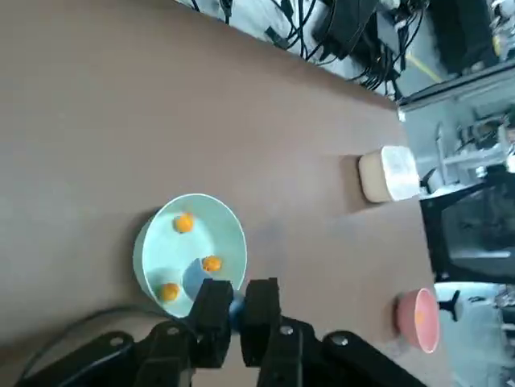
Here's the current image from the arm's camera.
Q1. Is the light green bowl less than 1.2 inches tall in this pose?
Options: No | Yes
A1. No

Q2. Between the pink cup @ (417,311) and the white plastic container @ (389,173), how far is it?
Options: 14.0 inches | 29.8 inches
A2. 14.0 inches

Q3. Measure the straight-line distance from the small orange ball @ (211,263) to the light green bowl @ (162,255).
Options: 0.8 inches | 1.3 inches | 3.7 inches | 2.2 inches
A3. 2.2 inches

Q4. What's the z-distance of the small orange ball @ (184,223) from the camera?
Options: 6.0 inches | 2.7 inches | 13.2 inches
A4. 13.2 inches

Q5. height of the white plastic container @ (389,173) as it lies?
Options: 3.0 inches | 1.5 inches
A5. 3.0 inches

